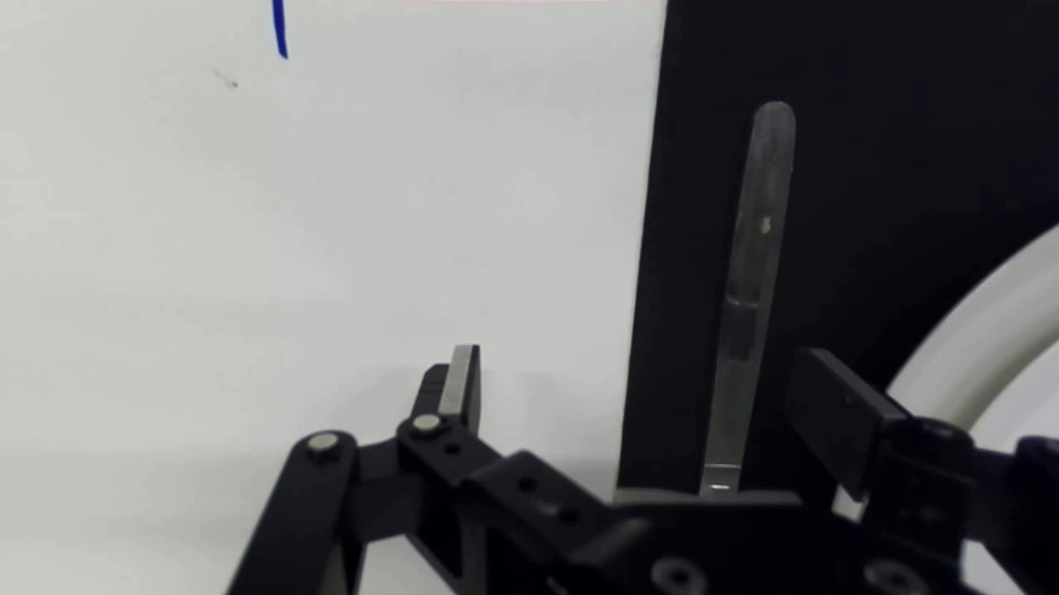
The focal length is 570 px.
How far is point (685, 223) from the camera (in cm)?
16.8
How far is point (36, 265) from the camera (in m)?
0.163
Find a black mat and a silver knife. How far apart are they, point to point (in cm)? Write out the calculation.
Black mat: at (877, 123), depth ≈ 16.3 cm
Silver knife: at (749, 285), depth ≈ 17.2 cm
Gap in the image plane ≈ 5.7 cm
Depth gap = 17.2 - 16.3 = 0.9 cm
Straight-line distance = sqrt(gap in the image plane^2 + depth gap^2) = sqrt(5.7^2 + 0.9^2) = 5.8 cm
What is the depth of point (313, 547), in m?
0.081
